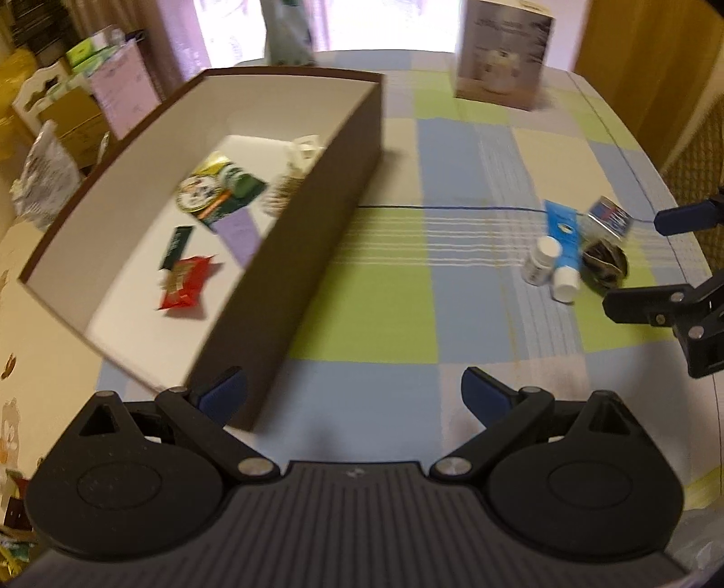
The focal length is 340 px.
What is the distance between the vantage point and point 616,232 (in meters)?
0.274

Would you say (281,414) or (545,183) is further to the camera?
(545,183)

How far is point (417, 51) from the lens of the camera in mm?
575

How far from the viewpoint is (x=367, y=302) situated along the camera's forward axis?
0.305m

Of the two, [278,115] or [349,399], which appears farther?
[278,115]

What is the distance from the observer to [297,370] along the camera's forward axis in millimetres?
275

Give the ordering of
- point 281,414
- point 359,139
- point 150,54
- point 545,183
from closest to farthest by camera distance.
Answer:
1. point 281,414
2. point 359,139
3. point 545,183
4. point 150,54

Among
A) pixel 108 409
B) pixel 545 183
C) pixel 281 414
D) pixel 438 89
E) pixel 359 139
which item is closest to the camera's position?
pixel 108 409

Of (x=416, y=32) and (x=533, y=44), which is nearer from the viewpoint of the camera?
(x=533, y=44)

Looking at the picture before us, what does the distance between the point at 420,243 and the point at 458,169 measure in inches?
5.13

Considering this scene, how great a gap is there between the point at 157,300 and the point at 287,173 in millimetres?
213

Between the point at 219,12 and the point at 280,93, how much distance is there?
131.0cm

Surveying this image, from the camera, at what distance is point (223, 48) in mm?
1202

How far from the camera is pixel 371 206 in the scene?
364mm

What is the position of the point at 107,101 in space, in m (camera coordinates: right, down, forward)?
(-0.796, -0.600, 0.740)

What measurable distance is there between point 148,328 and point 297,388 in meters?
0.174

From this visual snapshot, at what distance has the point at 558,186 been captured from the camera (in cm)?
37.2

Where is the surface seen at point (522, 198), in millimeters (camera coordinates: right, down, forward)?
(201, -109, 362)

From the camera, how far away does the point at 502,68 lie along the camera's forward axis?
1.324 ft

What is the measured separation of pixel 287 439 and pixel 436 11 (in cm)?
160.9

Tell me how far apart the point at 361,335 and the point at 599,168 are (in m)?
0.442

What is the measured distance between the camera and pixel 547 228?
0.337 meters

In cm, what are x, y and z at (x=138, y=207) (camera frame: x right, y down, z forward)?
(-26.2, -9.8, 33.9)
